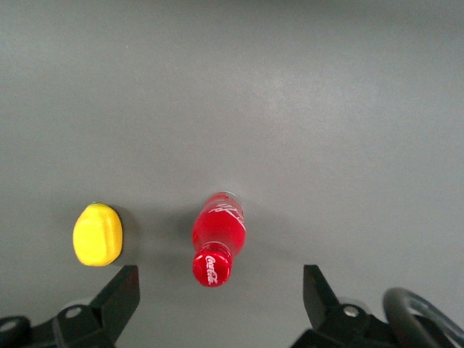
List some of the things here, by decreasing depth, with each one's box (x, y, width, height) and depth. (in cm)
yellow plastic object: [73, 203, 50, 63], 32.9 cm
red coca-cola bottle: [192, 192, 54, 95], 22.3 cm

